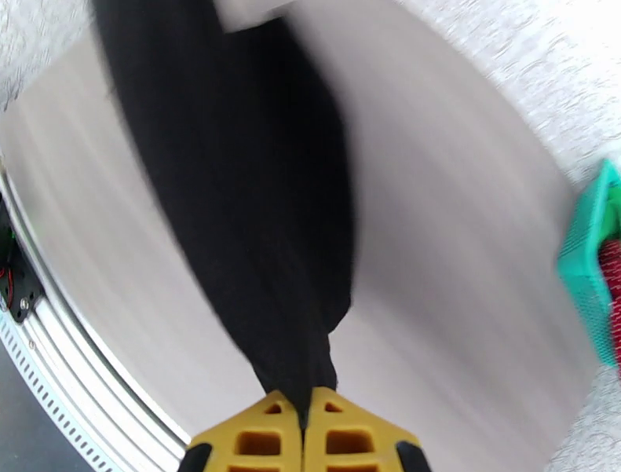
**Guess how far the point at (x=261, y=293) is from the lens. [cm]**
7.9

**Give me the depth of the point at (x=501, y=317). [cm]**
37.2

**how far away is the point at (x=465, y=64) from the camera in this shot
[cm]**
46.2

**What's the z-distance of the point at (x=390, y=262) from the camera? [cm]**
36.2

